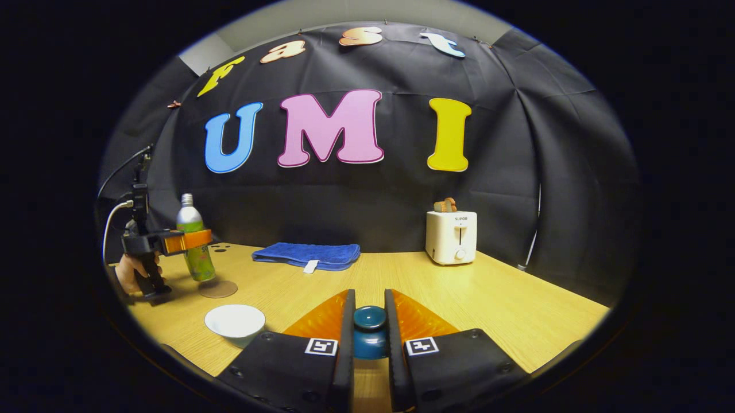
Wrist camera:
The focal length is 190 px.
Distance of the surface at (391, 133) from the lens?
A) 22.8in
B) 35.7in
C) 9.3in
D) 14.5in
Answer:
A
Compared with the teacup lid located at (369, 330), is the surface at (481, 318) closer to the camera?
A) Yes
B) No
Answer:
B
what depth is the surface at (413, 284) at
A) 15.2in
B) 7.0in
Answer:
A
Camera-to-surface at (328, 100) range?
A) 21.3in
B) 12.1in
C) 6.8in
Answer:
A
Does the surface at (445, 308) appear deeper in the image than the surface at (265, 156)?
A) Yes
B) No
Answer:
B
